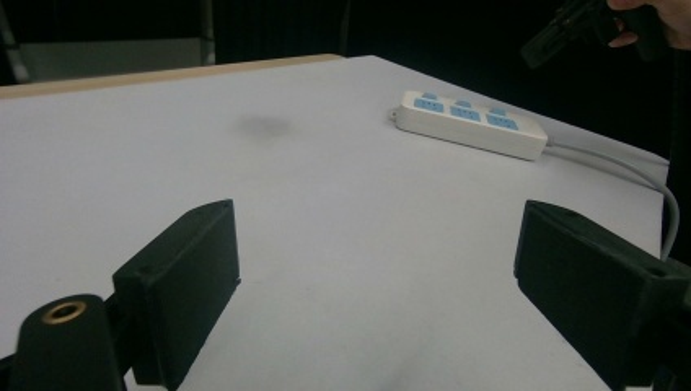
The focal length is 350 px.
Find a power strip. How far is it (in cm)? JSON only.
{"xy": [473, 123], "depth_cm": 38.2}
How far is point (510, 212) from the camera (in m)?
0.294
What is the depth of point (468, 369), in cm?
16.8
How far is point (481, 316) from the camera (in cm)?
19.6
